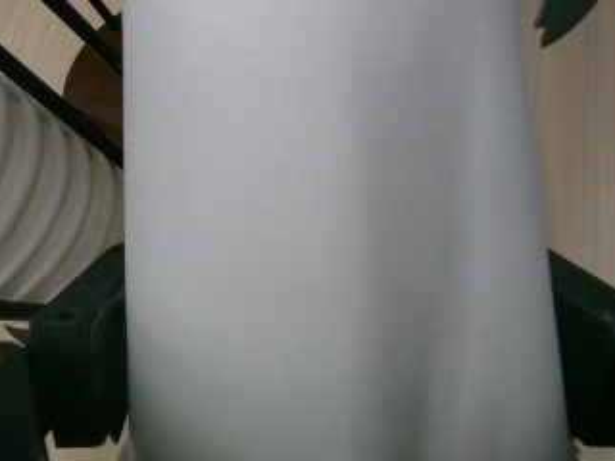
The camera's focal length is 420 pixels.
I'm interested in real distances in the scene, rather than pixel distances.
[INFO] the spot at pixel (x=366, y=221) / the spot at pixel (x=462, y=291) distance: 15 millimetres
[INFO] the spot at pixel (x=66, y=102) distance from viewpoint: 145 millimetres
[INFO] lens-to-spot at pixel (x=462, y=291) distance: 52 millimetres
